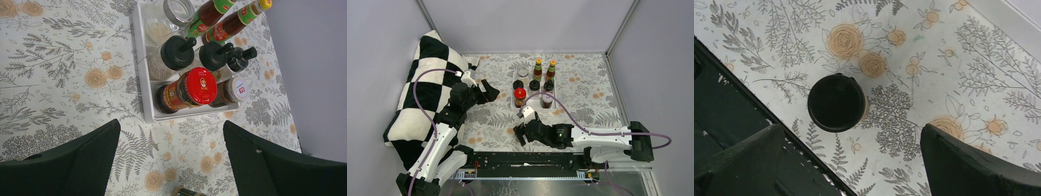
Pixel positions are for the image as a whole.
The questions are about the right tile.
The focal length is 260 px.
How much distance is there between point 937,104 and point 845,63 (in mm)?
108

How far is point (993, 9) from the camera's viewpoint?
26.2cm

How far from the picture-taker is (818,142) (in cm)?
28.5

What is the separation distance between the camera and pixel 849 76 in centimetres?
28.7

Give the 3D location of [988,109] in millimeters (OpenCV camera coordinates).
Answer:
(125, 12, 278)

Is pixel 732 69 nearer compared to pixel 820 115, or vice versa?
pixel 820 115

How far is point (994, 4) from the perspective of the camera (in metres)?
0.255

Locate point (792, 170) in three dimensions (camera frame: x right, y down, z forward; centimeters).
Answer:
(-8.3, 8.0, 28.4)

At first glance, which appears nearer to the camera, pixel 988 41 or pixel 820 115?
pixel 820 115

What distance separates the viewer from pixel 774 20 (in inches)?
11.61

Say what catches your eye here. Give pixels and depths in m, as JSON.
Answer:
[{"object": "small black-lidded jar", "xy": [837, 103], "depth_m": 0.180}, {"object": "white tray", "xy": [1011, 10], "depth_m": 0.246}, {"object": "black rail", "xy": [726, 107], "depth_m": 0.291}]

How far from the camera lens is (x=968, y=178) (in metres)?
0.089

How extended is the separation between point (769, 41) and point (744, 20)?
1.60 inches

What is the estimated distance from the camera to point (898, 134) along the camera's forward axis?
0.281 metres

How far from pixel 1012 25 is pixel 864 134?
18.4 centimetres

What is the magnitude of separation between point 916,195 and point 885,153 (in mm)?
53

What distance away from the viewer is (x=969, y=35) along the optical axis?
283 mm
